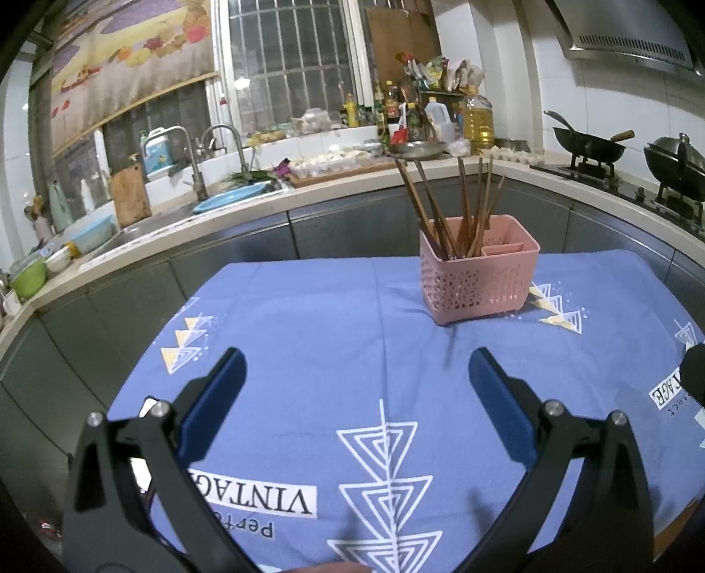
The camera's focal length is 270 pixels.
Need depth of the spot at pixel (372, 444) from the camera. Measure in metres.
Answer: About 0.236 m.
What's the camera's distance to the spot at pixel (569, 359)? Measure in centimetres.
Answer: Approximately 26.9 cm.
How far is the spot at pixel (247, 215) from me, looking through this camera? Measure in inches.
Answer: 27.1 in, roughly.
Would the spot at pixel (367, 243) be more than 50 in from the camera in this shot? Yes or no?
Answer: no
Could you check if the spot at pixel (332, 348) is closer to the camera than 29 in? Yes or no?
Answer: yes
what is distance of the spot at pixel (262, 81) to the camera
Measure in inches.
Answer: It's about 42.7 in away.
